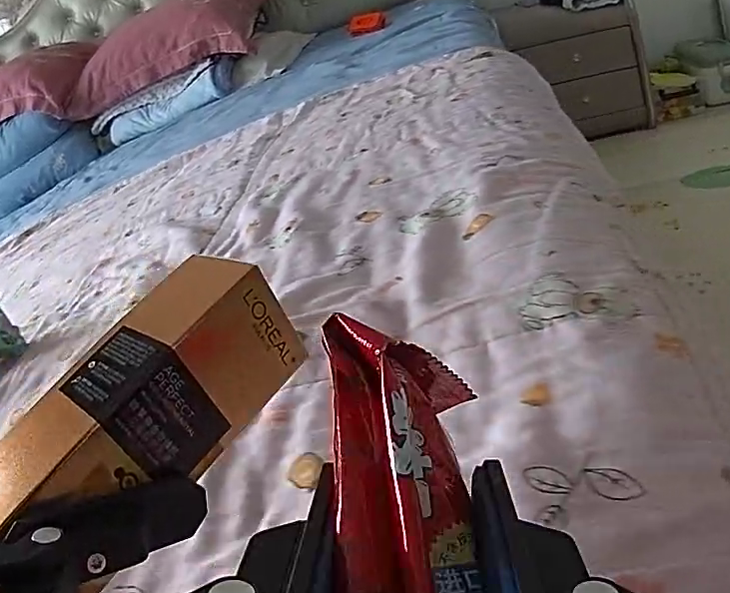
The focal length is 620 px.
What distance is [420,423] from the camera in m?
0.108

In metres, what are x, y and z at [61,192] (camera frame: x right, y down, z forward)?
(-0.810, -0.284, 1.482)

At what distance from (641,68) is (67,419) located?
73.85 inches

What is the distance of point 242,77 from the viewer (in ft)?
5.217

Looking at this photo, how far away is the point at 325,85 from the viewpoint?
1.130 m

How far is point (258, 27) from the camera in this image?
1.832 metres

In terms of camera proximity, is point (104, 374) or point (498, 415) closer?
point (104, 374)

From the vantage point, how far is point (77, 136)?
1699 millimetres

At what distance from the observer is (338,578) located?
3.51 inches

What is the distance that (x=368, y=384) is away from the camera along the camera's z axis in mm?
114

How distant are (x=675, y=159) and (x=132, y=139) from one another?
1.536 metres

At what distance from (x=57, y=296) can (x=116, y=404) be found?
55.2cm

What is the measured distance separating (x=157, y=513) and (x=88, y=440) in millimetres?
25

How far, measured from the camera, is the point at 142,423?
0.145 meters

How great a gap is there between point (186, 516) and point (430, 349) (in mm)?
157

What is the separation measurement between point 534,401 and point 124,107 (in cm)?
174.7

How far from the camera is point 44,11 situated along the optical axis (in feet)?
6.381

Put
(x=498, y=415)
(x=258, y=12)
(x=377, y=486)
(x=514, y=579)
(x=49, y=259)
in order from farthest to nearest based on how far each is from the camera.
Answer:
1. (x=258, y=12)
2. (x=49, y=259)
3. (x=498, y=415)
4. (x=377, y=486)
5. (x=514, y=579)

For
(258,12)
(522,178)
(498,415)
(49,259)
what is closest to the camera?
(498,415)

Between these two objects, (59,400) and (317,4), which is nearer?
(59,400)

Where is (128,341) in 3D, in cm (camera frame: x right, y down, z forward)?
(-6.5, 1.2, 16.0)

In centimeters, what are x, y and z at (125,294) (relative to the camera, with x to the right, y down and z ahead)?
(-20.6, -0.4, 50.1)

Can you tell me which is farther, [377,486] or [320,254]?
[320,254]
